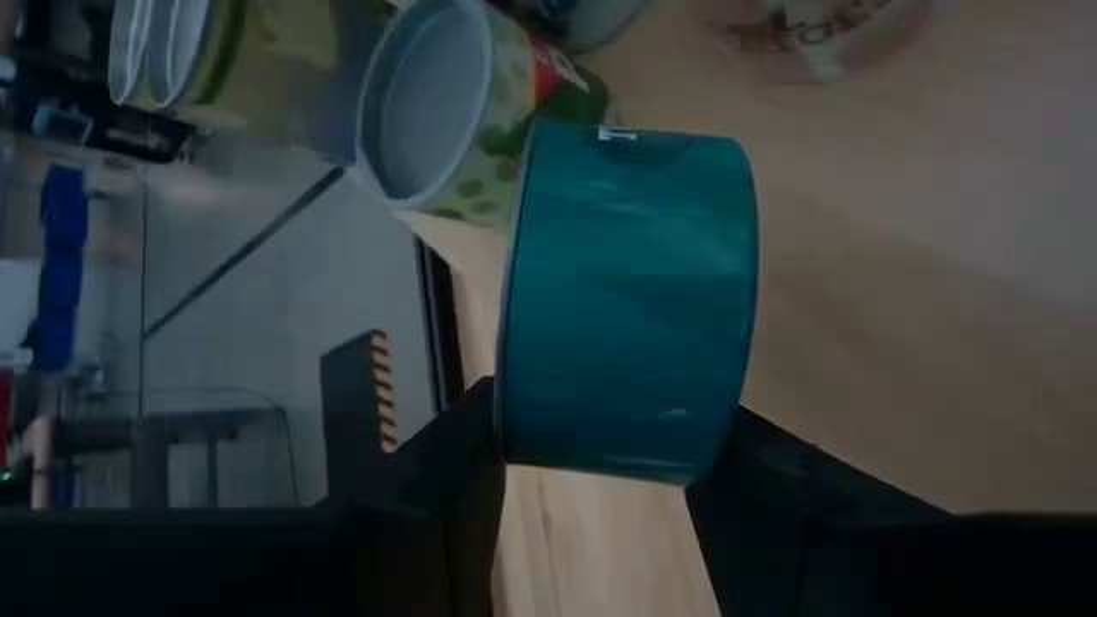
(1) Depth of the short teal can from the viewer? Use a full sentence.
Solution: The camera sees the short teal can at a depth of 7.6 cm.
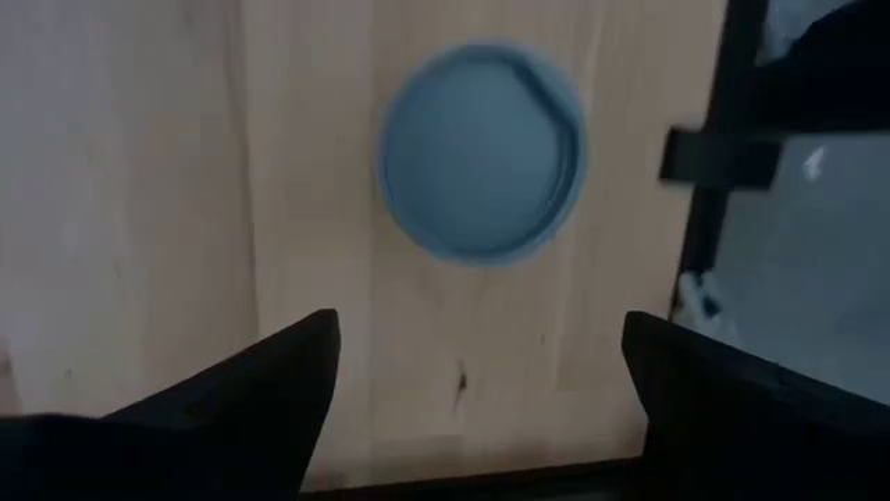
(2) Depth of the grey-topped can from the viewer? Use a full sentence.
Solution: The camera sees the grey-topped can at a depth of 12.6 cm.
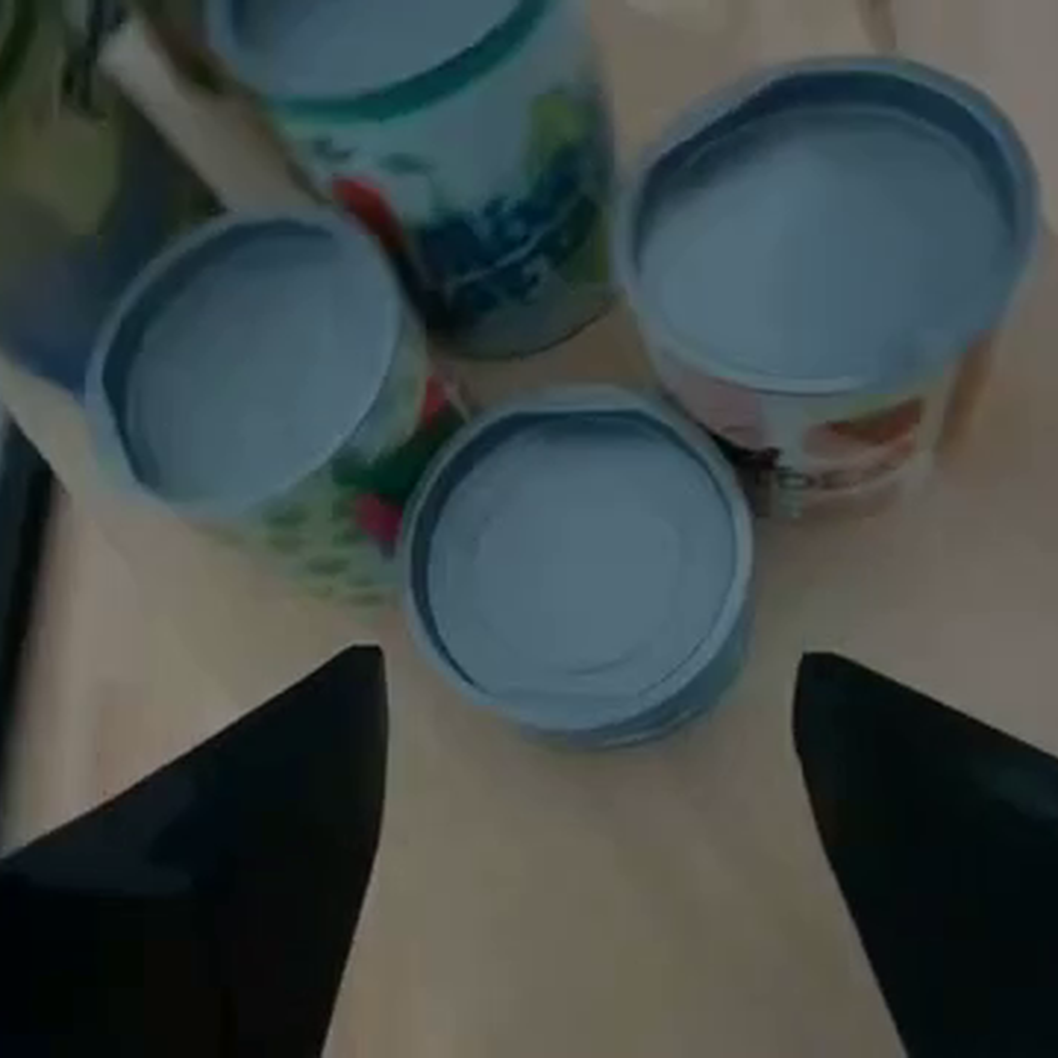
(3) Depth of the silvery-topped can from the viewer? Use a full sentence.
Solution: The camera sees the silvery-topped can at a depth of 16.8 cm.
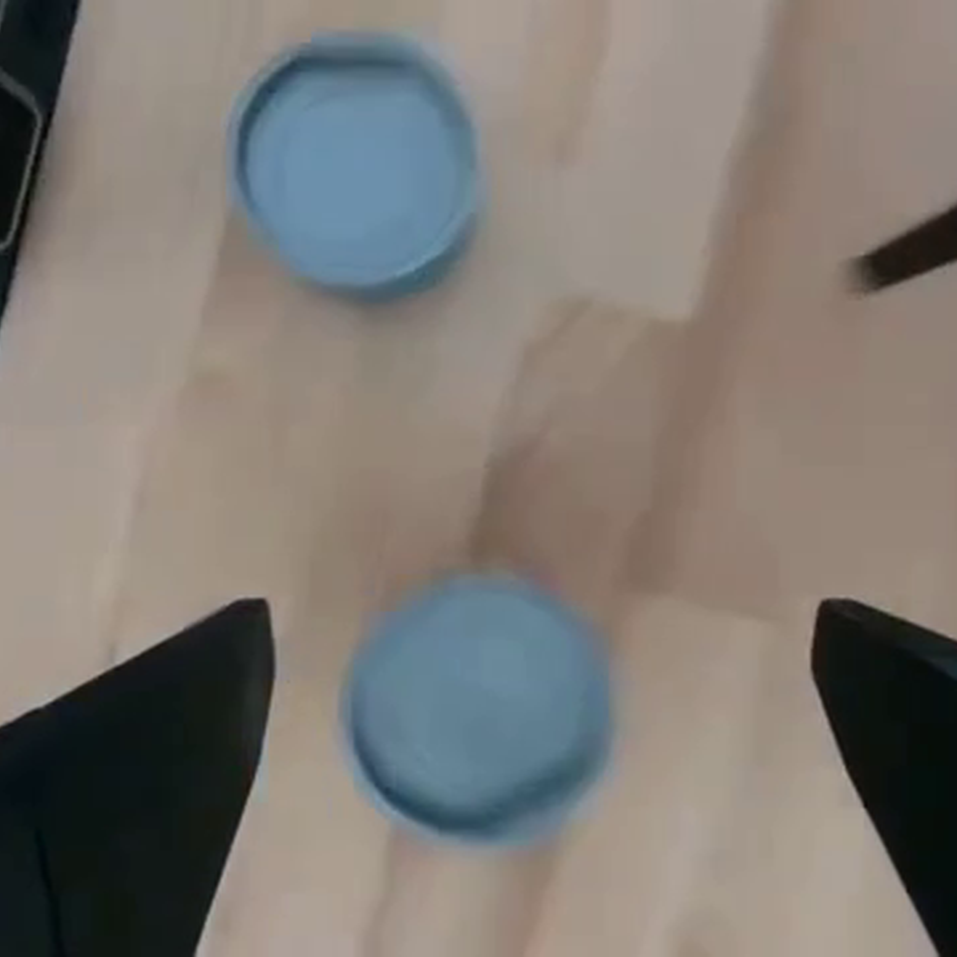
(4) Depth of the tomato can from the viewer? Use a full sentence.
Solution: The camera sees the tomato can at a depth of 20.7 cm.
